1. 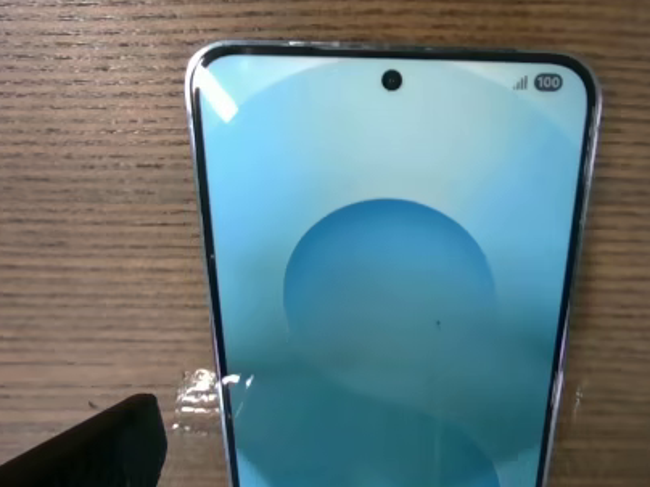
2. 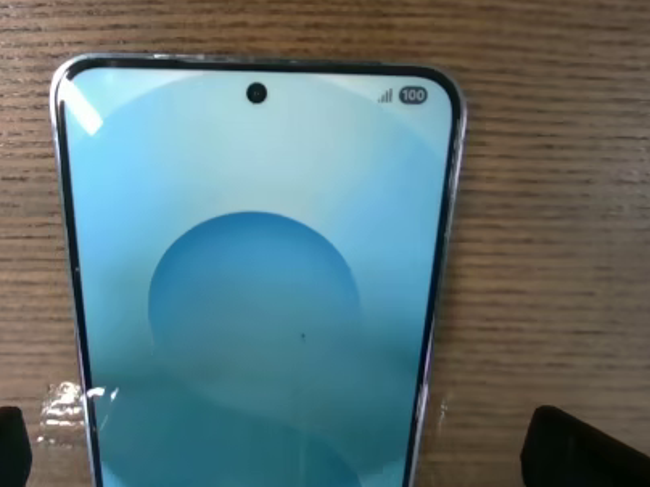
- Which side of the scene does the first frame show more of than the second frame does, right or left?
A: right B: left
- B
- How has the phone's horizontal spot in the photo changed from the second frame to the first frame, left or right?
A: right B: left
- A
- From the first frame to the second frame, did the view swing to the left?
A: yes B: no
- B
